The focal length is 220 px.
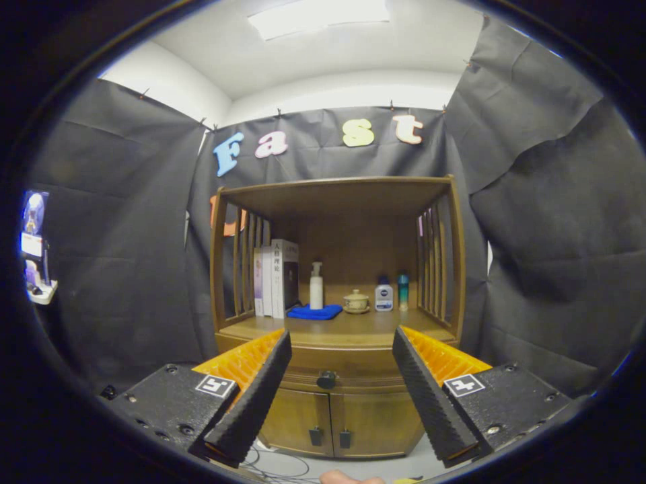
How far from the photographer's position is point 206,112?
5.406 feet

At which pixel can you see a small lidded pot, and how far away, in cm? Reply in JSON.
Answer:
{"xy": [356, 302], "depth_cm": 65.7}

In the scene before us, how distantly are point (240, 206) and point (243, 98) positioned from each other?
2.47 m

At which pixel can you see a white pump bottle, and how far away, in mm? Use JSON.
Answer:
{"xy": [316, 286], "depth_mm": 723}

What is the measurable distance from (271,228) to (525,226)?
39.30 inches

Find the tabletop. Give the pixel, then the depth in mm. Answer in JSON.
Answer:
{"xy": [339, 329], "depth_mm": 505}

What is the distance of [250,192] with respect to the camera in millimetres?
498

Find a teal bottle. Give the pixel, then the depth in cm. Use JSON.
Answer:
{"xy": [403, 291], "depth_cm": 68.0}

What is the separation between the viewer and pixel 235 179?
1274 mm

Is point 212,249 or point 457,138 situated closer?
point 212,249

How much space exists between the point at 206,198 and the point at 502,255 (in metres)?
1.71

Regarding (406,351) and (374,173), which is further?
(374,173)

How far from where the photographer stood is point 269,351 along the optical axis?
0.371ft

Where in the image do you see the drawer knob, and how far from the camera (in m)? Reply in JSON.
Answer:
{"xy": [326, 380], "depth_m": 0.357}

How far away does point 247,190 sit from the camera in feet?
1.60

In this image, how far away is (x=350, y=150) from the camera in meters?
1.19

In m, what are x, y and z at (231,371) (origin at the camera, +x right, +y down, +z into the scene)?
(-0.049, 0.074, 0.083)

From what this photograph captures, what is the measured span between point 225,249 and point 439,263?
3.512 feet

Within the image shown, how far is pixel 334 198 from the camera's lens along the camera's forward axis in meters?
0.55

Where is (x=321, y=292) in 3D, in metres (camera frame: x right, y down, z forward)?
(-0.008, 0.196, 0.724)

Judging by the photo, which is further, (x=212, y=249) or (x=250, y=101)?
(x=250, y=101)

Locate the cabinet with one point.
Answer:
[339, 410]

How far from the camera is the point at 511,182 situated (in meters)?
0.59
